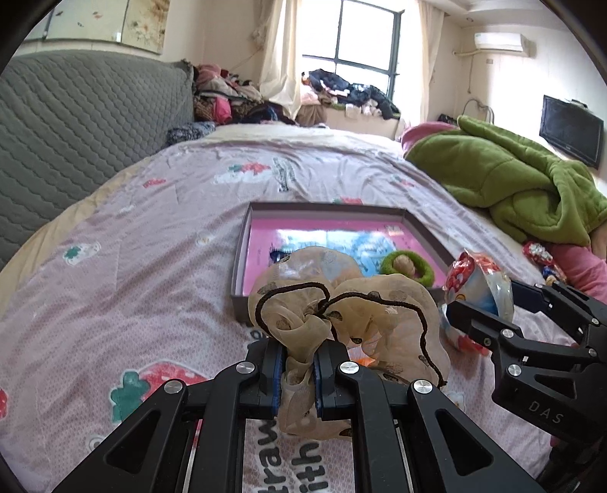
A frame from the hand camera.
Query: Determine the distance from the point at (384,118) to the point at (370,152).
Options: 7.1 feet | 4.5 feet | 2.9 feet
Result: 7.1 feet
Query: What's the camera's distance to the point at (455,303)?
Options: 0.7 feet | 1.4 feet | 0.4 feet | 2.6 feet
Result: 0.4 feet
Query: Which object lies further away from the lens, the point at (404,112) or the point at (467,173)?
Options: the point at (467,173) | the point at (404,112)
Result: the point at (404,112)
Query: Estimate the distance from the camera to the point at (370,152).
Options: 6.1 feet | 3.0 feet
Result: 3.0 feet
Query: Next: the point at (206,75) or the point at (310,100), which is closer to the camera?
Options: the point at (310,100) | the point at (206,75)
Result: the point at (206,75)
